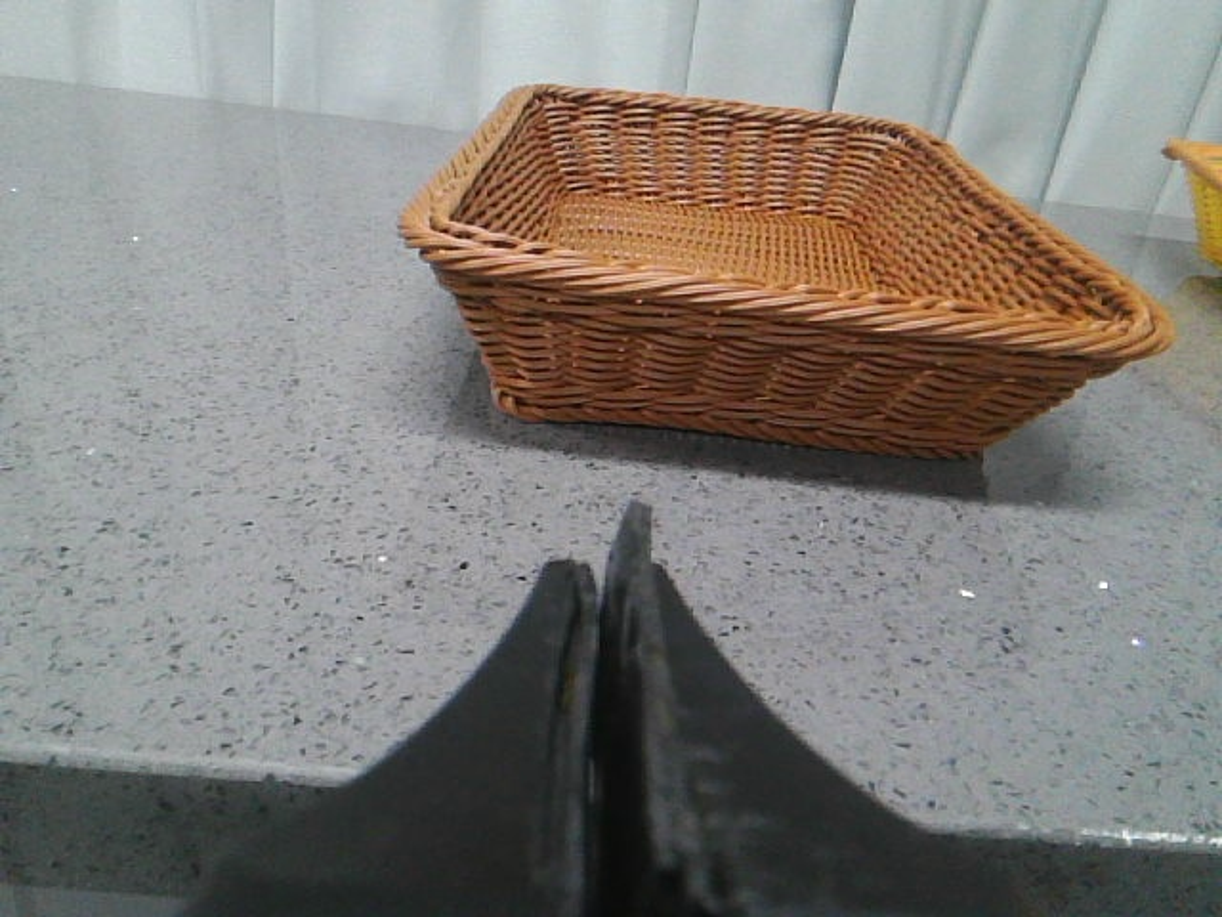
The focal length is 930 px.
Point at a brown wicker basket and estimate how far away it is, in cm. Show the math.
Position in the image: (764, 325)
Endpoints: (403, 239), (1162, 310)
Apparent span = √((1162 - 403)² + (310 - 239)²) = 762 px
Actual span ≈ 23.3 cm
Distance = focal length × actual span / apparent span = 930 × 23.3 / 762 = 28.4 cm
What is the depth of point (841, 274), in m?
0.48
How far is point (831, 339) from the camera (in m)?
0.27
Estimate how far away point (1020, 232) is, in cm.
38.1
